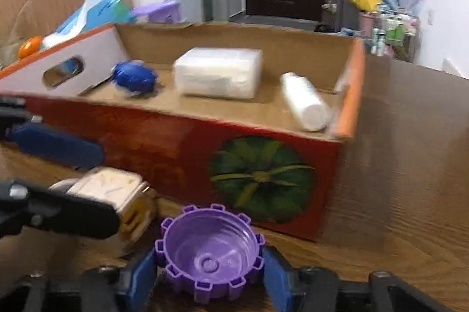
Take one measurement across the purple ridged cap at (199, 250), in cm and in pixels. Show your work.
Actual size ≈ 4.4 cm
Edge pixels: (160, 234), (257, 274)
Size in pixels = sqrt((257 - 160)^2 + (274 - 234)^2) = 105 px
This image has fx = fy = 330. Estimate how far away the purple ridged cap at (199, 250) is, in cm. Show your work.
Distance = focal length * actual size / size in pixels = 330 * 4.4 / 105 = 13.8 cm
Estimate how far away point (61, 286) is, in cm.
8.5
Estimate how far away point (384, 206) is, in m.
0.20
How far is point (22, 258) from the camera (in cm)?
17.9
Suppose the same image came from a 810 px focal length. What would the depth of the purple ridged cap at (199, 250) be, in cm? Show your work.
Distance = focal length * actual size / size in pixels = 810 * 4.4 / 105 = 33.9 cm
